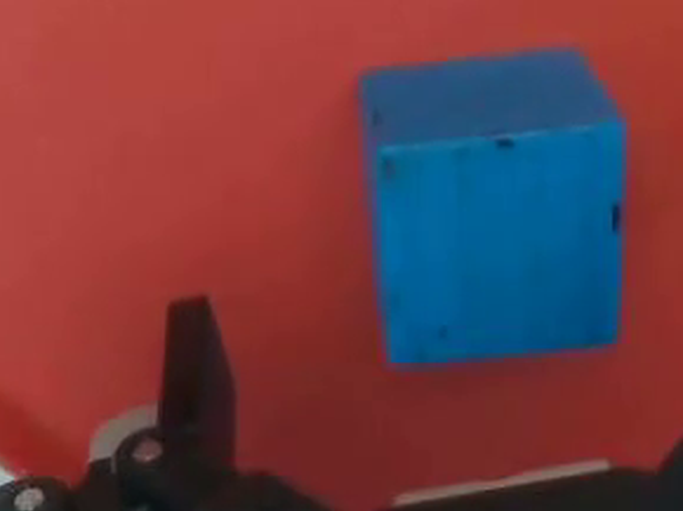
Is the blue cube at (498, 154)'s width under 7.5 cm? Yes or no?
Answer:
Yes.
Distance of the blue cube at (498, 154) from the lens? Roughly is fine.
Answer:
28 cm.
